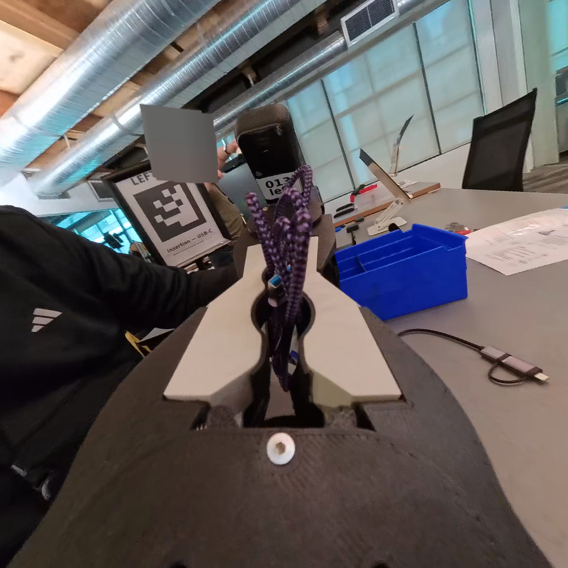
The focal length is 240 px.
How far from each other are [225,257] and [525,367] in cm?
146.8

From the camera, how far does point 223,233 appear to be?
2.643ft

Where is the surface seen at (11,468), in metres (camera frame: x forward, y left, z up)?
(0.227, 0.260, -0.176)

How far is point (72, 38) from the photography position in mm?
2464

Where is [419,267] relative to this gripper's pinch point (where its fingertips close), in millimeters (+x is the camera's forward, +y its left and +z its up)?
(217, -209, 11)

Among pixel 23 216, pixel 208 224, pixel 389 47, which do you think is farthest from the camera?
pixel 389 47

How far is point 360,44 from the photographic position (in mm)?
3463

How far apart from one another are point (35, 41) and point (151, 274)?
3526mm

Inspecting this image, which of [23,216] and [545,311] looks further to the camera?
[23,216]

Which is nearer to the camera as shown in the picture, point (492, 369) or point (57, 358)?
point (492, 369)

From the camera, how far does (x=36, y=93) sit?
2.447 m

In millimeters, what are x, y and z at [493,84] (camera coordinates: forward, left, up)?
(3762, -3309, 3150)

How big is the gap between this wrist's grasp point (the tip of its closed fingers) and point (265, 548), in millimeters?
128

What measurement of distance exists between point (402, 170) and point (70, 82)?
15.899 ft

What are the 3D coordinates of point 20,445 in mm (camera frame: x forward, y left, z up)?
(239, 264, -161)

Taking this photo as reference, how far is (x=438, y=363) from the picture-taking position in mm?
293

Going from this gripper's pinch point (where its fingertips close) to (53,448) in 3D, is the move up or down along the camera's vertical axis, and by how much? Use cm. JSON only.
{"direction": "down", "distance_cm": 19.0}

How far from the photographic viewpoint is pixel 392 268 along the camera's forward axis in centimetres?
37.3

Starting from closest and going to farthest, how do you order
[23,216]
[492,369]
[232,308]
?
1. [232,308]
2. [492,369]
3. [23,216]

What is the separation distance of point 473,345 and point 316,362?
0.316 metres

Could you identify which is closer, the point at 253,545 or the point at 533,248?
the point at 253,545

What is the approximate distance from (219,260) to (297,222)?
1.517 metres

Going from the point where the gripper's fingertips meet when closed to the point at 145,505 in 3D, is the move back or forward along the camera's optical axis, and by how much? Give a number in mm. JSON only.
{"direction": "back", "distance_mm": 111}

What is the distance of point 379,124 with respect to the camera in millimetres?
4363

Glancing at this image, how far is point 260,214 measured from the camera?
9.5cm

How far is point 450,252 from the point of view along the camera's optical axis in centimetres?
35.6

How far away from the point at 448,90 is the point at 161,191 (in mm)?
5373
